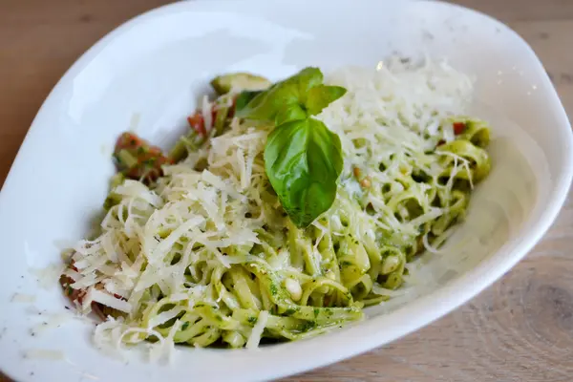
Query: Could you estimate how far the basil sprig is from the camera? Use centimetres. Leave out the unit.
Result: 35.5
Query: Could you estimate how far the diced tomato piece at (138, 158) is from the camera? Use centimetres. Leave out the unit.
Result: 40.5
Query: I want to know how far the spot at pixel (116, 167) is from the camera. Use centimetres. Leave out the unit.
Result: 40.6
